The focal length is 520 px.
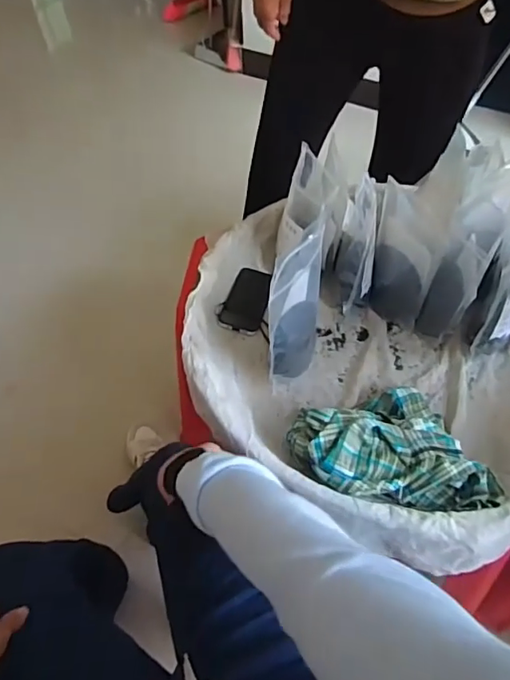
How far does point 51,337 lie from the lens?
157.2 centimetres

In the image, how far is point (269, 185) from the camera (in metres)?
1.357

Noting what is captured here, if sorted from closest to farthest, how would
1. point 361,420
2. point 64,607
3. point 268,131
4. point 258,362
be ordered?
point 64,607 < point 361,420 < point 258,362 < point 268,131

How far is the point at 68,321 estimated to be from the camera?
1.592m

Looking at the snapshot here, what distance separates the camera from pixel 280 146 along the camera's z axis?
128.9cm

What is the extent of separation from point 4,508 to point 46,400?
0.315 meters

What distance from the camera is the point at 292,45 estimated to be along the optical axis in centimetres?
112.3

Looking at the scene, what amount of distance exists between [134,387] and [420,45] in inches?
48.34

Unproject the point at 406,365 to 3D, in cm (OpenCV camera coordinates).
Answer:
(26.0, 4.3, 88.5)

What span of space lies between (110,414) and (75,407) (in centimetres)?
11.1

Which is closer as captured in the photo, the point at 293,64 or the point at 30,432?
the point at 293,64

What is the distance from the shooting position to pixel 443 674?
25.1 cm

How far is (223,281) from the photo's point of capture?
38.06 inches

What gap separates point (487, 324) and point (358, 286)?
0.684 ft

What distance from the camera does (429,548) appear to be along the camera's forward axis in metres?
0.665

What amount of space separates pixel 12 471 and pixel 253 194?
3.329 ft

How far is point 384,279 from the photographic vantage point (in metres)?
0.907

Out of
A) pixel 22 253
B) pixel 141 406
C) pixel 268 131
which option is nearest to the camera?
pixel 268 131

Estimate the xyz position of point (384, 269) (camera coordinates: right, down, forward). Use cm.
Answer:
(22.6, -12.4, 90.3)

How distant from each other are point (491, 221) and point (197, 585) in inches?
26.79

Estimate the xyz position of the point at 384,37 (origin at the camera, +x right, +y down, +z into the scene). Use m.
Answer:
(0.265, -0.616, 1.051)

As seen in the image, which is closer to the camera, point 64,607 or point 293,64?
point 64,607

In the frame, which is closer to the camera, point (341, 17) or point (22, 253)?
point (341, 17)
